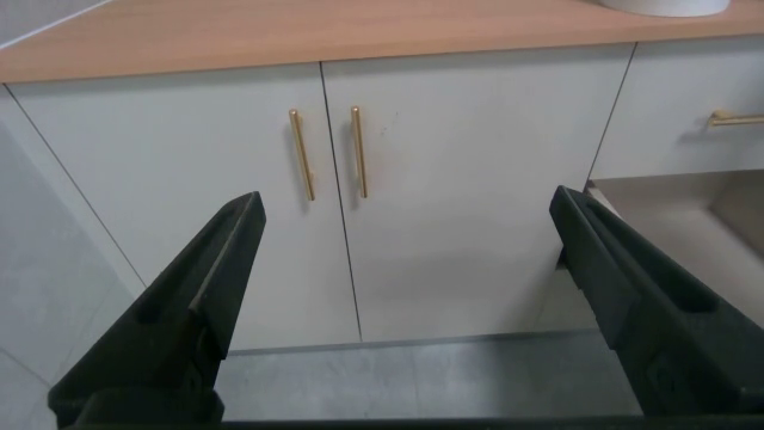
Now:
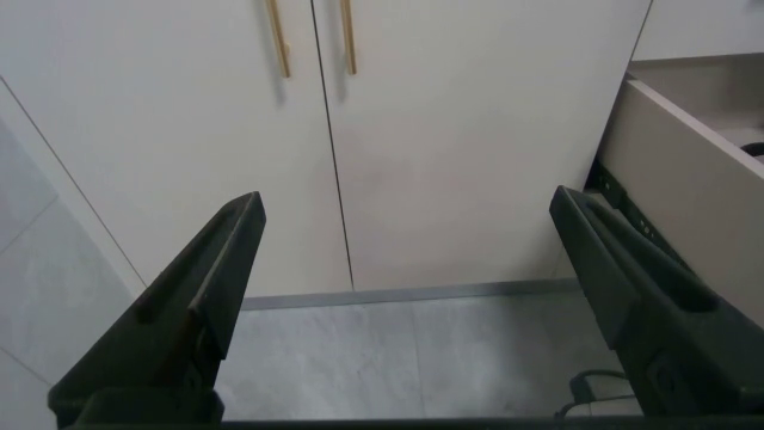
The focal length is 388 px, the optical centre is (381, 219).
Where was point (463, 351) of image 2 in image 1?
[457, 393]
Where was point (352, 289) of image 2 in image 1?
[360, 340]
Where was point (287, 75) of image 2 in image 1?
[311, 197]
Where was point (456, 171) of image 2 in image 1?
[449, 254]
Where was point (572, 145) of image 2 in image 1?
[545, 233]
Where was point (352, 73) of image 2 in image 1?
[364, 196]
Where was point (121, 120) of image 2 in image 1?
[174, 224]
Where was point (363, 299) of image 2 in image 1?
[369, 343]
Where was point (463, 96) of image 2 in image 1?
[454, 203]
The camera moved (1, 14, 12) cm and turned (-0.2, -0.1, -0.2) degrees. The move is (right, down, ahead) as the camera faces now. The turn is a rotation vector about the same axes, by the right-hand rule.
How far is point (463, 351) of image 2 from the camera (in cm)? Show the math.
Match in image 1: (457, 393)
Lens distortion: small
Corrected for the turn = (457, 393) rotated by (0.2, 0.1, 0.2) degrees = (457, 392)
Disparity in y = 392 - 351 = 41 px
Pixels from centre = 392 - 219 = 173 px
Depth = (focal length * move down - pixels from centre * move ahead) / disparity = (388 * 14 - 173 * 12) / 41 = (5432 - 2076) / 41 = 3356 / 41 = 81.9 cm
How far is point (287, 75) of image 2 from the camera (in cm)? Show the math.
Match in image 1: (311, 197)
Lens distortion: small
Corrected for the turn = (311, 197) rotated by (0.2, 0.1, 0.2) degrees = (312, 195)
Disparity in y = 195 - 75 = 120 px
Pixels from centre = 195 - 219 = -24 px
Depth = (focal length * move down - pixels from centre * move ahead) / disparity = (388 * 14 - (-24) * 12) / 120 = (5432 - (-288)) / 120 = 5720 / 120 = 47.7 cm
